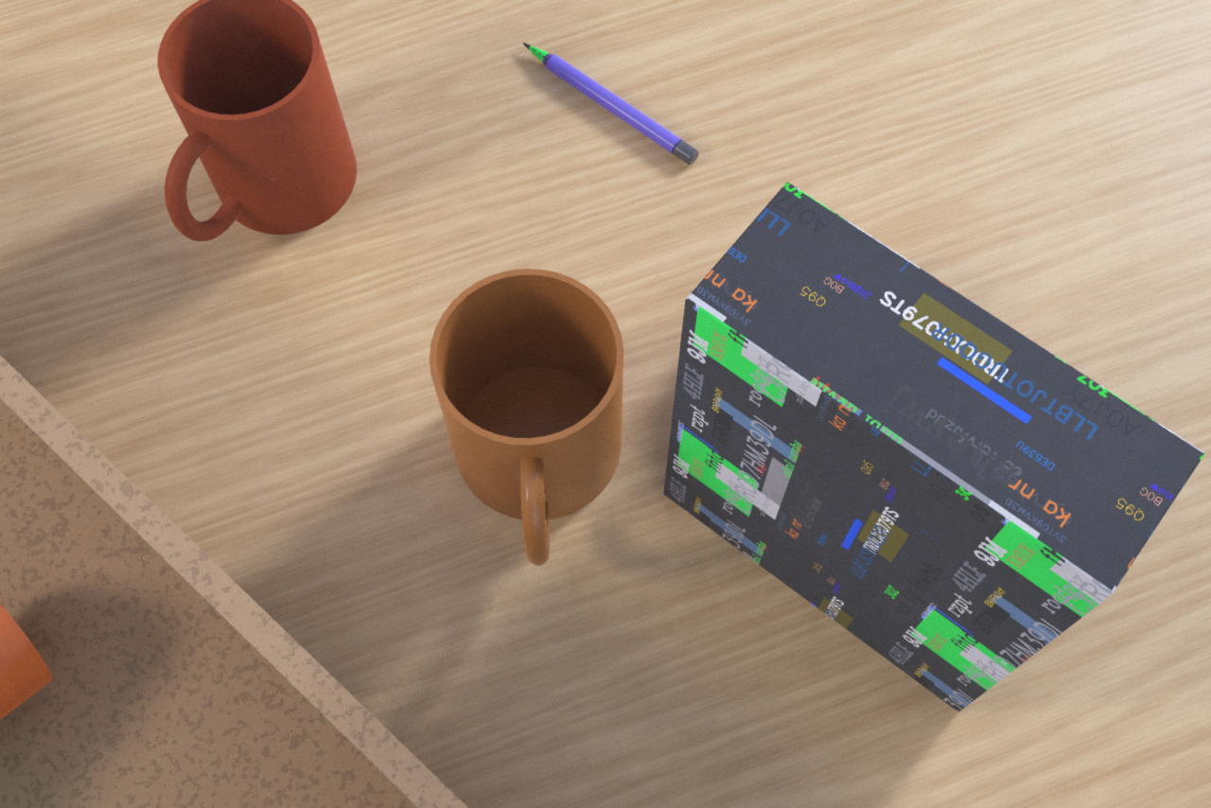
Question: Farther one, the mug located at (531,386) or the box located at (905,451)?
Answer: Of the mug located at (531,386) and the box located at (905,451), the more remote from the camera is the mug.

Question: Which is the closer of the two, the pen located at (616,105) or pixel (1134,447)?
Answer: The nearer to the camera, of the pen located at (616,105) and pixel (1134,447), is pixel (1134,447).

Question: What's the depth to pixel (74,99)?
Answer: In camera coordinates, pixel (74,99) has a depth of 76.0 centimeters.

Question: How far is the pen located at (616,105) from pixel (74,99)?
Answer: Going straight from the pen located at (616,105) to pixel (74,99) covers 30.3 centimeters.

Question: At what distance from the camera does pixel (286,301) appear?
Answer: In camera coordinates, pixel (286,301) has a depth of 71.1 centimeters.

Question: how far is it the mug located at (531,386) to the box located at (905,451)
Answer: The direct distance between the mug located at (531,386) and the box located at (905,451) works out to 27.1 centimeters.

